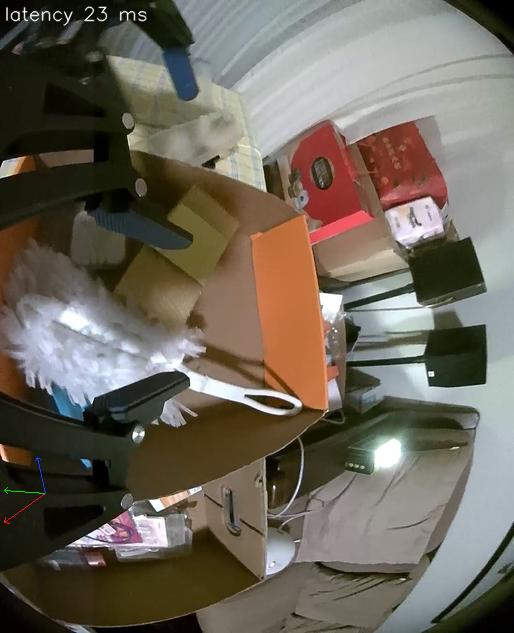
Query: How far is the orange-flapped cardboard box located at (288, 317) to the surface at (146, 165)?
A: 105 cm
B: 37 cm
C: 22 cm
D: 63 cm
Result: C: 22 cm
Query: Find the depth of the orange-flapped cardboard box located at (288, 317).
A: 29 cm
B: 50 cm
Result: A: 29 cm
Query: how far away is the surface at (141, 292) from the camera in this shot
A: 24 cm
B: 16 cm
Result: B: 16 cm
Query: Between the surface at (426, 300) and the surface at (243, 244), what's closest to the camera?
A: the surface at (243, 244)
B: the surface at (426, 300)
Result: A: the surface at (243, 244)
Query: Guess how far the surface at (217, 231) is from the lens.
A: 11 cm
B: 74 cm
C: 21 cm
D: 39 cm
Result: C: 21 cm
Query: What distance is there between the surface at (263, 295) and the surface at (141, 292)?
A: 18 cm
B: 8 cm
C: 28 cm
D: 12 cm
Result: A: 18 cm
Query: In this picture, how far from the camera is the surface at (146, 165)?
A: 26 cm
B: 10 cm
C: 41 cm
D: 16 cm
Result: D: 16 cm
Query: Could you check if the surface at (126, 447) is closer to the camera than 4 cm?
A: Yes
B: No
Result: B: No
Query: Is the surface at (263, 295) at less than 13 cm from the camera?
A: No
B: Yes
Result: A: No
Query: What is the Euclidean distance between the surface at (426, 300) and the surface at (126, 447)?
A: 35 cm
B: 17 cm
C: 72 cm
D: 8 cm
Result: C: 72 cm
